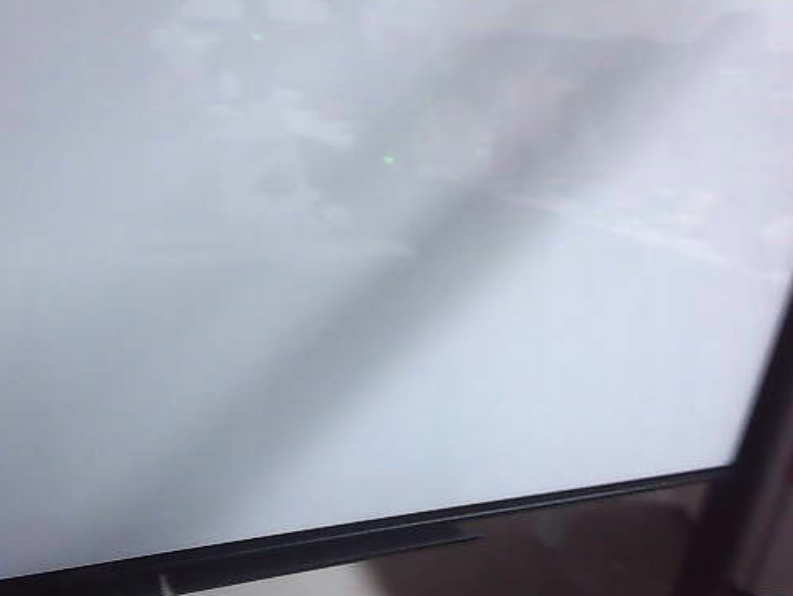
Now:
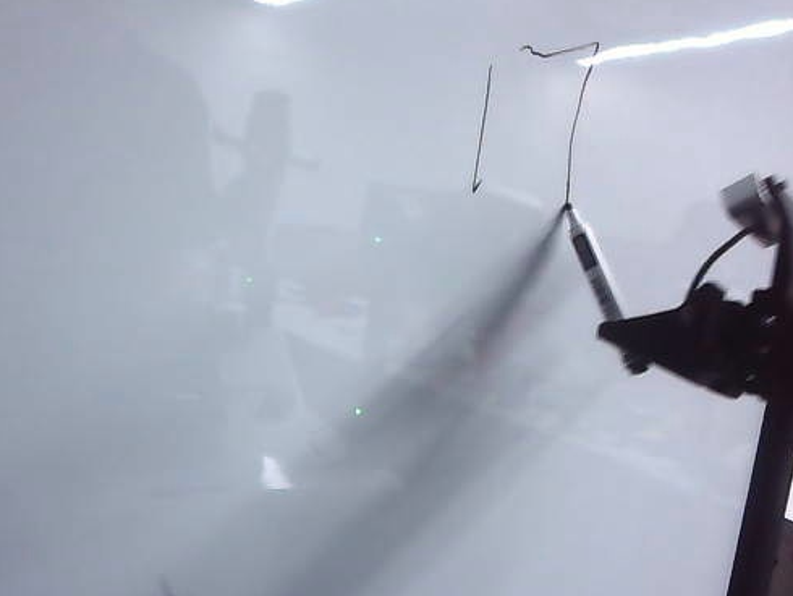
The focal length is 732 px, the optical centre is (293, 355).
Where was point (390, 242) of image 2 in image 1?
out of view
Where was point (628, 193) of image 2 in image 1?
out of view
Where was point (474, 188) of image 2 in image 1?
out of view
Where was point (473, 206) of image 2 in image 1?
out of view
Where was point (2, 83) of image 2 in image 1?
out of view
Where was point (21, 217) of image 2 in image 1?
out of view
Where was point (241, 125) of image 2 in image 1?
out of view
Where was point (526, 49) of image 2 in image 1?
out of view
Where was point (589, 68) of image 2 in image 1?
out of view
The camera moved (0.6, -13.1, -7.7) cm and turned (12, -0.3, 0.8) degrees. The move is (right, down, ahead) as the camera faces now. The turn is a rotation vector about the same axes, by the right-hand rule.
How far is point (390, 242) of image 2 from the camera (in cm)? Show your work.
Same point in image 1: out of view, so can't triangulate
Depth ≈ 45.6 cm
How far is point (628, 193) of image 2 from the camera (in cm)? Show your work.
Same point in image 1: out of view, so can't triangulate
Depth ≈ 53.1 cm
